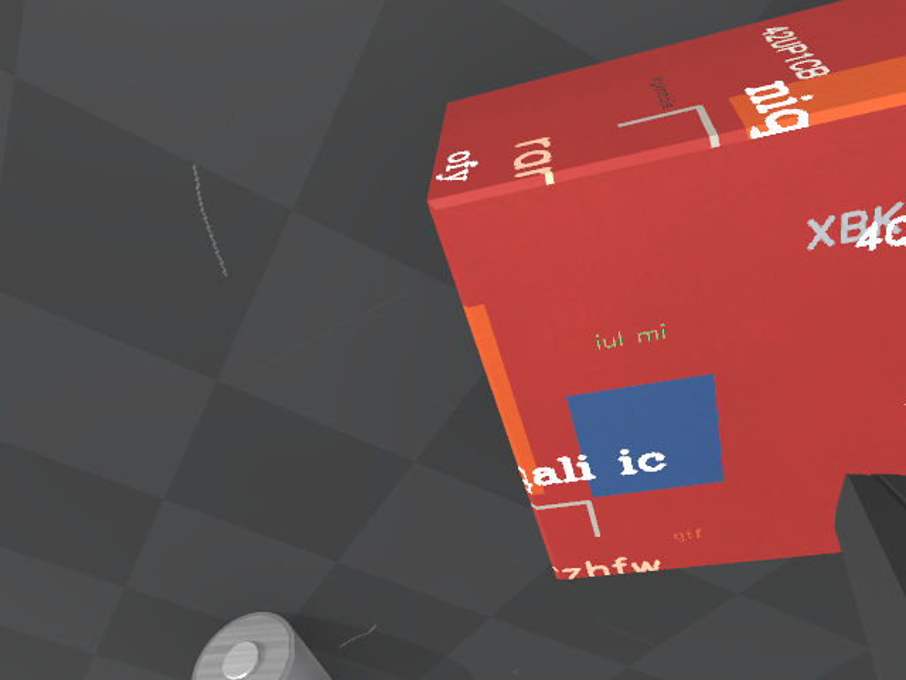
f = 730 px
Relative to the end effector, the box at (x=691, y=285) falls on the left.
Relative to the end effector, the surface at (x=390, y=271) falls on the left.
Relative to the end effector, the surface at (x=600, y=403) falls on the left.
